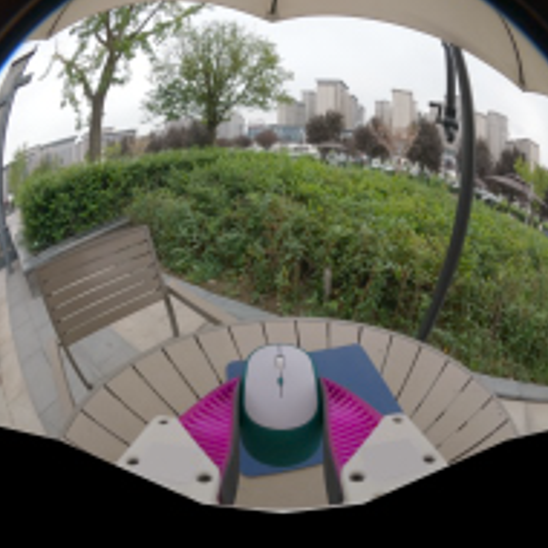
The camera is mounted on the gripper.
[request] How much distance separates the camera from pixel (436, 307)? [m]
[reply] Looks like 0.746 m.
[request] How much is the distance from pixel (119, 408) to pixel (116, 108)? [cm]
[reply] Estimated: 477.8 cm.
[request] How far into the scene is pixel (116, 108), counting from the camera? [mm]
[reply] It's roughly 2928 mm from the lens.
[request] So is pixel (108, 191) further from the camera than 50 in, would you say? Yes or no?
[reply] Yes
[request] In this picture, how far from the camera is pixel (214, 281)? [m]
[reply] 2.129 m.
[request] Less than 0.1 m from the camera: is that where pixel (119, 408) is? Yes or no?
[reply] No
